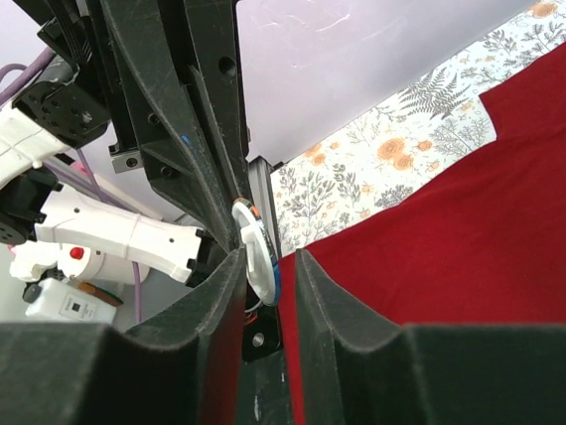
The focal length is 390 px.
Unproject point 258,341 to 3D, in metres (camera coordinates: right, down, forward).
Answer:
(-0.035, 0.185, 0.564)

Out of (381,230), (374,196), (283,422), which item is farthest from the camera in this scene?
(374,196)

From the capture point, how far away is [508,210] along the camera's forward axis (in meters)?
0.447

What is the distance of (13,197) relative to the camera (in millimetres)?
434

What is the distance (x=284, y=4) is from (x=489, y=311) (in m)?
0.527

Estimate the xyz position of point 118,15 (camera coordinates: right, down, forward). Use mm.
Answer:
(-67, -80, 155)

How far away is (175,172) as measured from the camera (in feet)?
0.678

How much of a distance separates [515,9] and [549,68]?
223mm

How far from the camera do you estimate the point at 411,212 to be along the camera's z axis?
0.518 meters

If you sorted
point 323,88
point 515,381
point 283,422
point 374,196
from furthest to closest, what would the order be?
point 323,88 → point 374,196 → point 283,422 → point 515,381

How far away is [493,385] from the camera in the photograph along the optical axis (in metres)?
0.031

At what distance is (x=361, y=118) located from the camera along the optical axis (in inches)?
27.72

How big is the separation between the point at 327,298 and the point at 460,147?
20.20 inches

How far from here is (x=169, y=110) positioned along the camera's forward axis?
164mm

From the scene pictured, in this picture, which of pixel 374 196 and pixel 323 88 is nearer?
pixel 374 196

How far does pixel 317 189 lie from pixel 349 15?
293 millimetres

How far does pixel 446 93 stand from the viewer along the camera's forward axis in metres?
0.612

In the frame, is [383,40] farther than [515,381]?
Yes

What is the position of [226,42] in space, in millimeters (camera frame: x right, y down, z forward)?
(-25, -77, 174)

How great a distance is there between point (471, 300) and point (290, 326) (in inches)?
9.48

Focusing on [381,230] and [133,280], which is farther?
[133,280]

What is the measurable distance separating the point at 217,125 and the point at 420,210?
0.405m

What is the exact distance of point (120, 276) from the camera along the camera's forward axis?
800 millimetres
